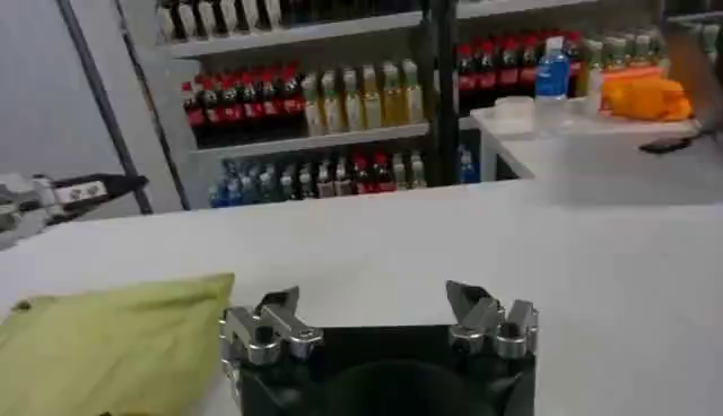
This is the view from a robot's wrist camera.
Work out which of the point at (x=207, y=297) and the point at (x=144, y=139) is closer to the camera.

The point at (x=207, y=297).

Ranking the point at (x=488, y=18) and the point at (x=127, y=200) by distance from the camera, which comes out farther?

The point at (x=127, y=200).

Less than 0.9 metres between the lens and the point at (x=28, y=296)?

Yes.

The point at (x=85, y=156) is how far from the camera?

1.98 metres.

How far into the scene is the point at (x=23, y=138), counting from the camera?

1.94 metres.

